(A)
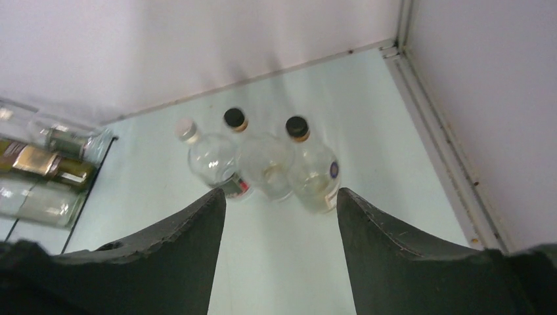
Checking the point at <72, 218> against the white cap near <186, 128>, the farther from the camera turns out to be the point at <72, 218>.
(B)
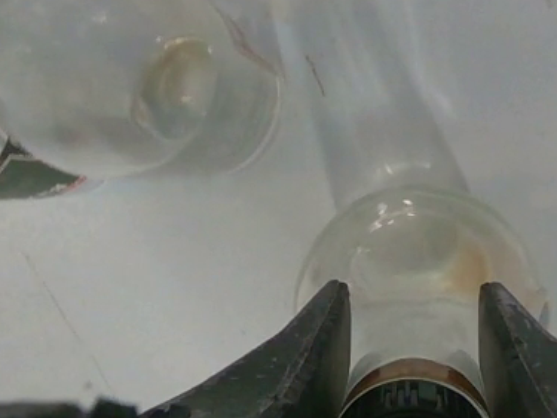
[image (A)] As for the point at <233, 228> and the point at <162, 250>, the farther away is the point at <233, 228>.
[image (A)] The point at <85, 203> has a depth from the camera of seven hundred one millimetres.
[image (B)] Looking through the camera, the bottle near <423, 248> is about three hundred forty-four millimetres away.
